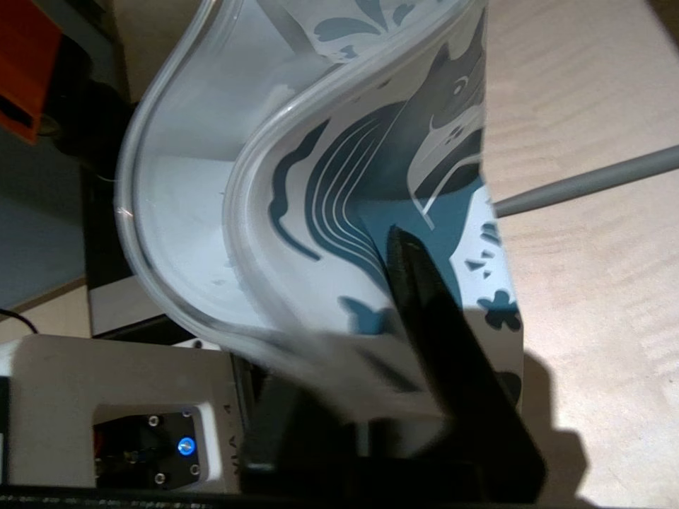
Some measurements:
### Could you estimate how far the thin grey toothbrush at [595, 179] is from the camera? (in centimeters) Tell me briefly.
Approximately 23.6 cm.

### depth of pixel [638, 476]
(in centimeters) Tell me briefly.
Maybe 20.3 cm.

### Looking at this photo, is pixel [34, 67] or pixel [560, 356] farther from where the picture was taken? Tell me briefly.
I think pixel [34, 67].

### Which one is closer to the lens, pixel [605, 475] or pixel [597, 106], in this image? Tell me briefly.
Looks like pixel [605, 475].

